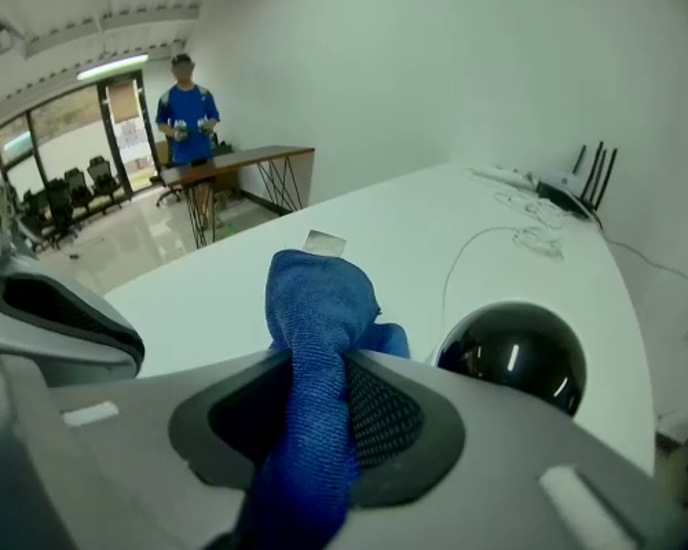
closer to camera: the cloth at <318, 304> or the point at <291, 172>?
The cloth at <318, 304>, it seems.
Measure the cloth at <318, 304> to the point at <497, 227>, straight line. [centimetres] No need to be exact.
My estimate is 38 centimetres.
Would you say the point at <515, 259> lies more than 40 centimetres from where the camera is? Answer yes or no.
no
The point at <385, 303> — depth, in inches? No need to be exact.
8 inches, roughly.
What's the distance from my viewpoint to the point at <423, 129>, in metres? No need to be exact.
Close to 0.77 metres.
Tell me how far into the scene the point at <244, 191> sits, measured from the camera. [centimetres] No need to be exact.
It's about 216 centimetres away.
